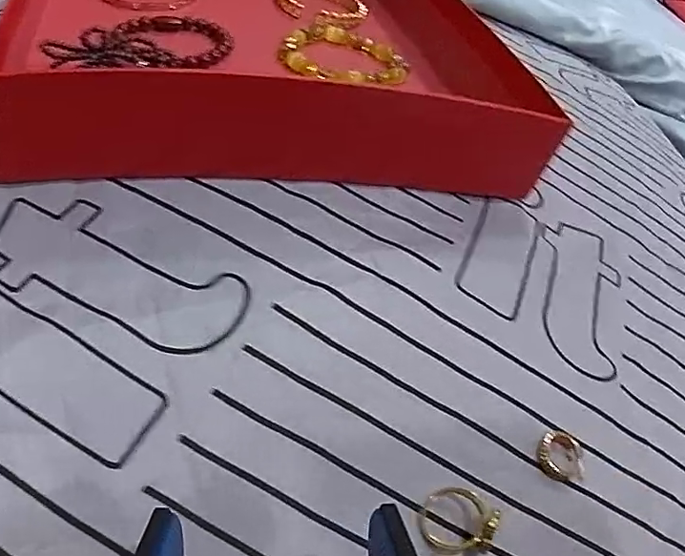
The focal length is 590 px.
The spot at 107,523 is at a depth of 134 millimetres.
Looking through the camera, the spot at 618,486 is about 192 millimetres away.
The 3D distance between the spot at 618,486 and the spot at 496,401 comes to 60 millimetres.
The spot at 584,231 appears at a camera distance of 289 millimetres.
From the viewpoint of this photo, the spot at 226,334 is 182 millimetres away.
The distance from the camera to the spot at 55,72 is 167 millimetres.
